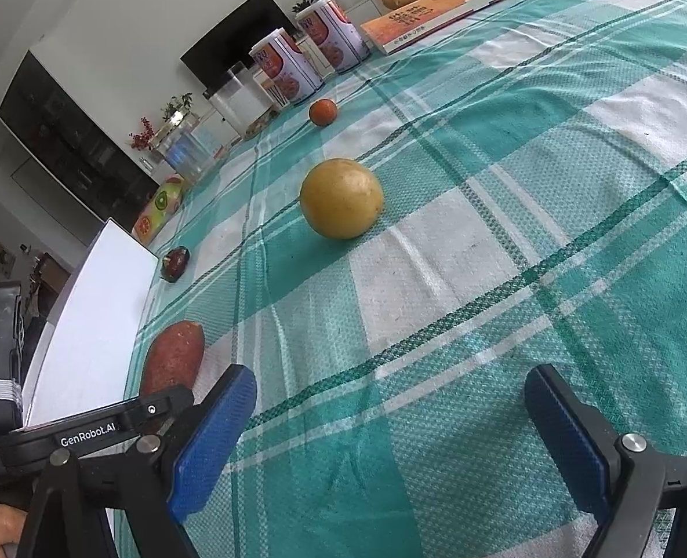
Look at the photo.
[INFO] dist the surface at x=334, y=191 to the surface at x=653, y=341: 17 cm
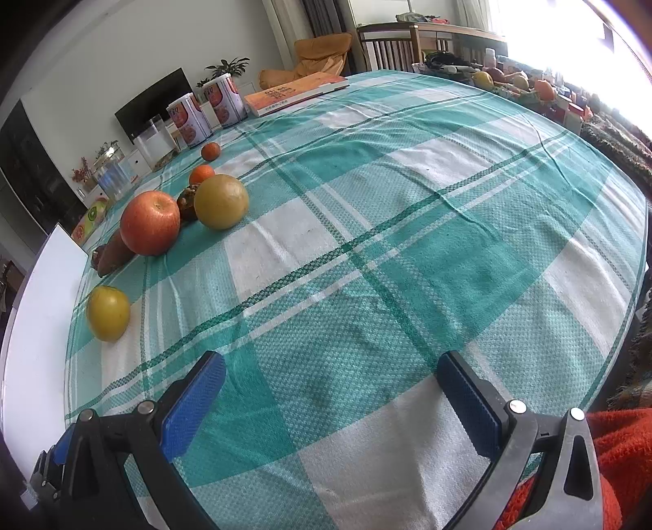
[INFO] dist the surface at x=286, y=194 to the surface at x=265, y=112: 32 cm
